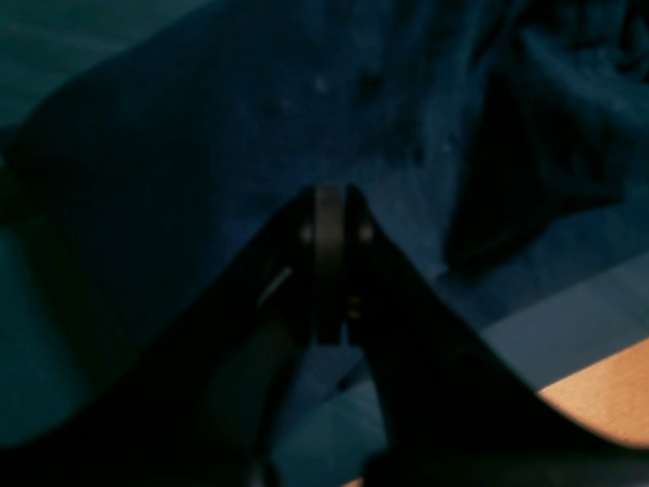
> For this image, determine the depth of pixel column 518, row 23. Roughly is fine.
5 inches.
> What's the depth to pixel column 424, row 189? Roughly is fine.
6 inches.
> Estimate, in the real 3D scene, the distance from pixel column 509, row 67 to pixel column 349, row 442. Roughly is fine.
6 inches.
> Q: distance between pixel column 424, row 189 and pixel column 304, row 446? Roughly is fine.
5 inches.
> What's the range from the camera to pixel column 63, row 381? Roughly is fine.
6 inches.
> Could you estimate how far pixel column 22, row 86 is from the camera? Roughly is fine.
5 inches.
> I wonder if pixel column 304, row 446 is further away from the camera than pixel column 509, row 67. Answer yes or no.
Yes.
